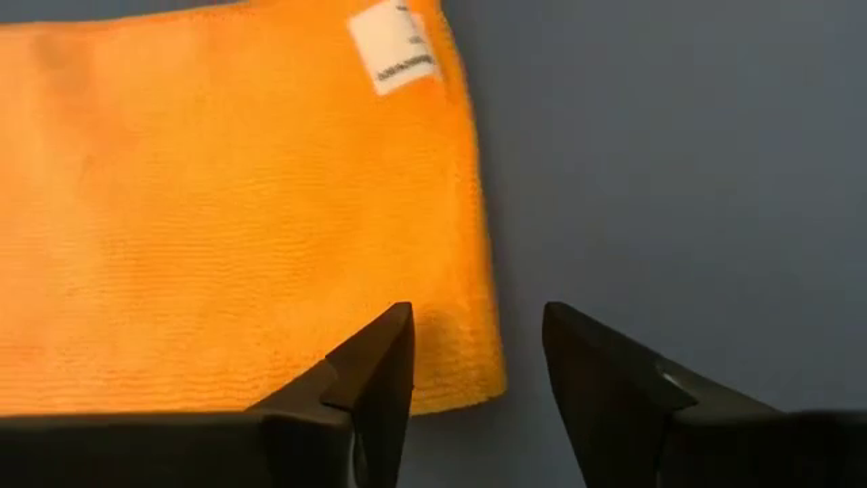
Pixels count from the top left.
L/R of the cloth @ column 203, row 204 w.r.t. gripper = left
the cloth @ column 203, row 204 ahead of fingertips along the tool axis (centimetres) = 4.5
